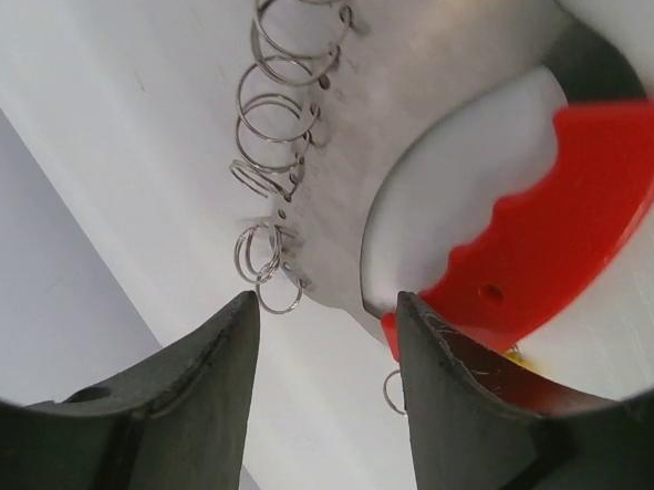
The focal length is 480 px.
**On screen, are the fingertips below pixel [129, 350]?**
no

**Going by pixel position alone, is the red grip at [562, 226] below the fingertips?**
no

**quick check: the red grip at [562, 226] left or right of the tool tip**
right

